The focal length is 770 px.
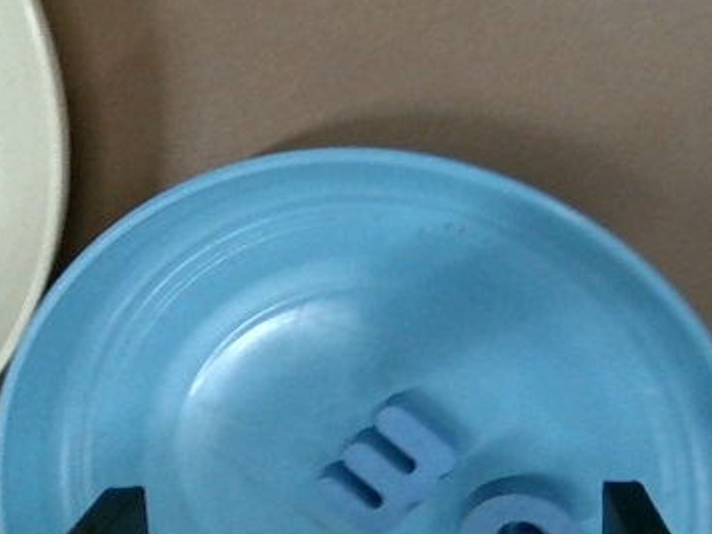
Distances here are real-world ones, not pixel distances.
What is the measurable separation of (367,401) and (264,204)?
61 millimetres

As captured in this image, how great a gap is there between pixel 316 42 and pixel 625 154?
83mm

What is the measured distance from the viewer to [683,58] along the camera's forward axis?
0.178 metres

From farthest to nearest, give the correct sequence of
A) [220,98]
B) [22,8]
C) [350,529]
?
[350,529], [220,98], [22,8]

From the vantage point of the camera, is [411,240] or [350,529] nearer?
[411,240]

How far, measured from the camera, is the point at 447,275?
19.9cm

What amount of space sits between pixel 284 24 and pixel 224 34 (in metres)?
0.016

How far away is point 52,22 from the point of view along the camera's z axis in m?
0.209

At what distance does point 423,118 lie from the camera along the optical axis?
19.5 centimetres

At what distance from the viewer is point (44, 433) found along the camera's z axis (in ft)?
0.712

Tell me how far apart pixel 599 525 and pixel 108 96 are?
176 mm

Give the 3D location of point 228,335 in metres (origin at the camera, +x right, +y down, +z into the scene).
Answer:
(-0.034, 0.018, 0.216)

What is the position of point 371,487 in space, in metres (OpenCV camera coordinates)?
(0.005, 0.061, 0.218)

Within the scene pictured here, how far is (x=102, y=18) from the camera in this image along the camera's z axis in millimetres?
206

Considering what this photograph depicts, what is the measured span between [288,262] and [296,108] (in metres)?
0.040

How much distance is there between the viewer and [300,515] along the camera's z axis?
22.7cm

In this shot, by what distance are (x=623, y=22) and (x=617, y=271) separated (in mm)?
61

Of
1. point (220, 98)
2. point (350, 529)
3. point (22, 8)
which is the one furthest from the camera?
point (350, 529)

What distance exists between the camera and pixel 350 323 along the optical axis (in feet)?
0.685

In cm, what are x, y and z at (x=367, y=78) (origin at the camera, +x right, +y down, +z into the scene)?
(0.3, -4.8, 19.5)

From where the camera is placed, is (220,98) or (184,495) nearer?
(220,98)

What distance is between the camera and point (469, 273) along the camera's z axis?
0.645ft

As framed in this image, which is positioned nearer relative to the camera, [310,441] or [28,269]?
[28,269]
